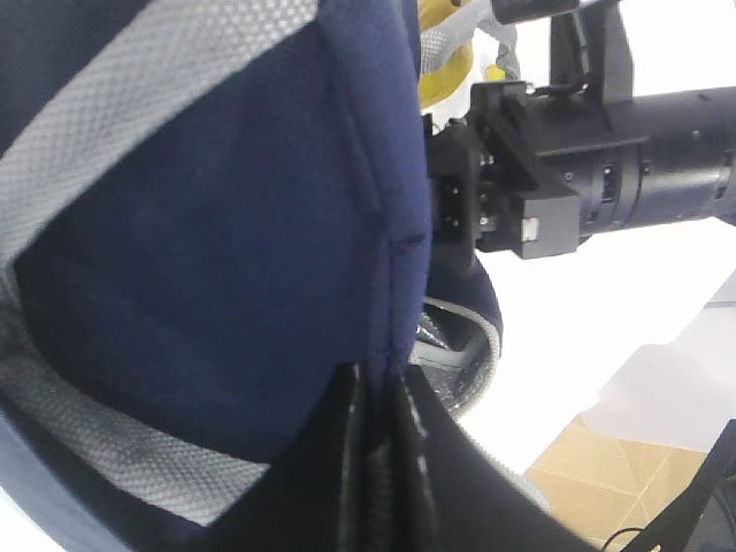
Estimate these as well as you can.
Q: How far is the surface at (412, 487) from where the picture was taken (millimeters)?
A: 76 millimeters
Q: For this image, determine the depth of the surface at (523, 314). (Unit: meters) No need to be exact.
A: 0.42 meters
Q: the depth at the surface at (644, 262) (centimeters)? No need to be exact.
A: 52 centimeters
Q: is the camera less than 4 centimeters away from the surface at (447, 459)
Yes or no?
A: no
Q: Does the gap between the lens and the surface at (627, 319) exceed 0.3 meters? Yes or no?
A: yes
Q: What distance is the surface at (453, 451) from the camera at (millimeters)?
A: 83 millimeters
